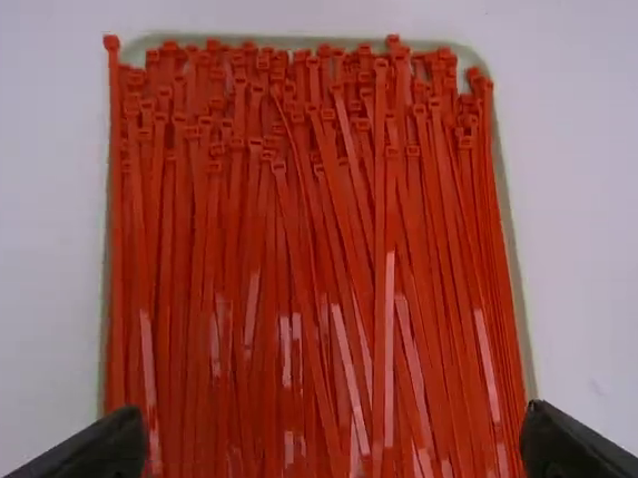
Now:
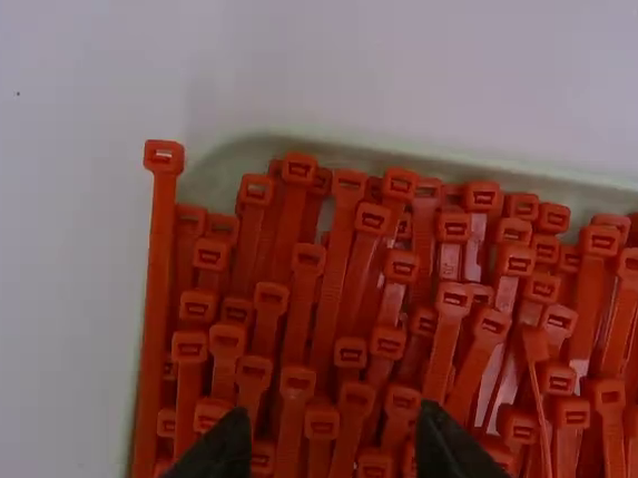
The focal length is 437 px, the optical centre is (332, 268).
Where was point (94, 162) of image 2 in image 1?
[78, 59]
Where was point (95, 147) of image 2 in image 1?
[78, 54]
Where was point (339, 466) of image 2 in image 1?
[204, 153]
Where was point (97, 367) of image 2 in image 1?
[89, 141]
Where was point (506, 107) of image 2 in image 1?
[257, 20]
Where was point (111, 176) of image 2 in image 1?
[87, 64]
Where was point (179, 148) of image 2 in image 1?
[117, 38]
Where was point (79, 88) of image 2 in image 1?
[68, 32]
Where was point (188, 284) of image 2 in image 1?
[128, 92]
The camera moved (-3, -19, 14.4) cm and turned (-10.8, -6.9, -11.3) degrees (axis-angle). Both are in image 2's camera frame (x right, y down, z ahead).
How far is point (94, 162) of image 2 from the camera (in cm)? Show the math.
Match in image 1: (78, 59)
Lens distortion: small
Corrected for the turn = (78, 59) rotated by (10.8, 6.9, 11.3) degrees = (173, -83)
Shift in y = -83 - 162 = -245 px
Pixels from centre = -83 - 268 = -351 px
Depth = (focal length * move down - pixels from centre * move ahead) / shift = (437 * (-19) - (-351) * 14.4) / (-245) = (-8303 - (-5054.4)) / (-245) = -3248.6 / (-245) = 13.3 cm
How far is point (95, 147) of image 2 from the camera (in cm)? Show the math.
Match in image 1: (78, 54)
Lens distortion: small
Corrected for the turn = (78, 54) rotated by (10.8, 6.9, 11.3) degrees = (174, -89)
Shift in y = -89 - 147 = -236 px
Pixels from centre = -89 - 268 = -357 px
Depth = (focal length * move down - pixels from centre * move ahead) / shift = (437 * (-19) - (-357) * 14.4) / (-236) = (-8303 - (-5140.8)) / (-236) = -3162.2 / (-236) = 13.4 cm
